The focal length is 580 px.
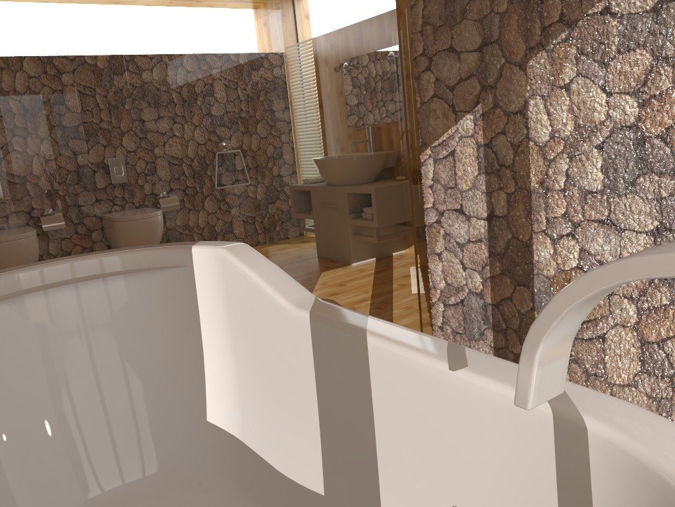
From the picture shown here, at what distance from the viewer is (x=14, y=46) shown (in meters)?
4.14

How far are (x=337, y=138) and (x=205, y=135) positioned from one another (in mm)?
1126

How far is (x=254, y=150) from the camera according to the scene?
529 cm

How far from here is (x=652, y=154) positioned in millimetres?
1592

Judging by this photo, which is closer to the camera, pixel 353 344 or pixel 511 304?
pixel 353 344

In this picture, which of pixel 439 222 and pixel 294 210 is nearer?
pixel 439 222

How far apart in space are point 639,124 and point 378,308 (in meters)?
1.81

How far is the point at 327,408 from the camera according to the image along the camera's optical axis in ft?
3.97

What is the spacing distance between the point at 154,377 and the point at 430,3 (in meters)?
1.60

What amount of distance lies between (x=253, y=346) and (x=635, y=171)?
1156 millimetres

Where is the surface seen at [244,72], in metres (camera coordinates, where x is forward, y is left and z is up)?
(5.15, 0.82, 1.59)

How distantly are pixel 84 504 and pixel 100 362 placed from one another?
0.37 m

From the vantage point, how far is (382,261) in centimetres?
429

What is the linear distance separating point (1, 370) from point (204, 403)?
1.69 ft

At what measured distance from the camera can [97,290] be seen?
1640 millimetres

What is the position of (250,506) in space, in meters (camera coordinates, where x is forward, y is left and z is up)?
(1.45, 0.22, -0.63)

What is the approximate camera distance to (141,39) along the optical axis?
4625 millimetres

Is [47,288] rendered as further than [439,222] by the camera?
No

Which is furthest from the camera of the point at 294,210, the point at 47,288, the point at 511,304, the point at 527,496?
the point at 294,210

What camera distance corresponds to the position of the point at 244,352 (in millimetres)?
1519

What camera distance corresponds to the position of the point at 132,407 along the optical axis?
165cm

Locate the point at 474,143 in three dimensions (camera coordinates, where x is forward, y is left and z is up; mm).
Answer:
(2101, -491, 394)

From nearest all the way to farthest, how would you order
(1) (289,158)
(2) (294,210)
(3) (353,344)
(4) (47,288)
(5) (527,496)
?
(5) (527,496) < (3) (353,344) < (4) (47,288) < (2) (294,210) < (1) (289,158)
